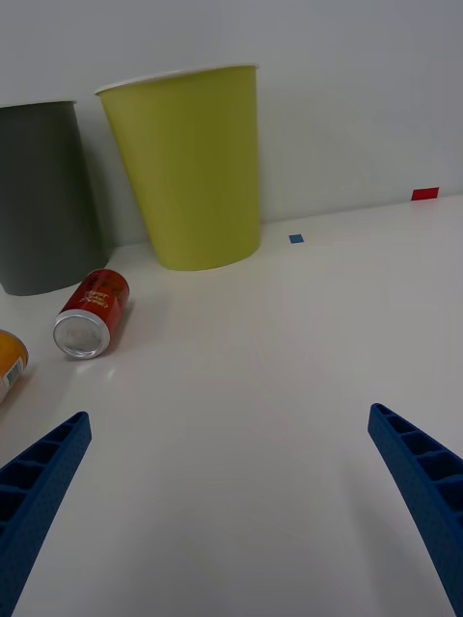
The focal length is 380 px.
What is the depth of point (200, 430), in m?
0.257
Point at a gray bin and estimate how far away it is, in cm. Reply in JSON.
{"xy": [40, 194], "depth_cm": 46.9}
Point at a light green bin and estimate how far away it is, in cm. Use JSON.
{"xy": [189, 165], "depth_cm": 44.0}
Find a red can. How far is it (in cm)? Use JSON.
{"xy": [91, 314], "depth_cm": 33.5}
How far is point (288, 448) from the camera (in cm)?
23.3
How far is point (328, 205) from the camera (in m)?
0.654
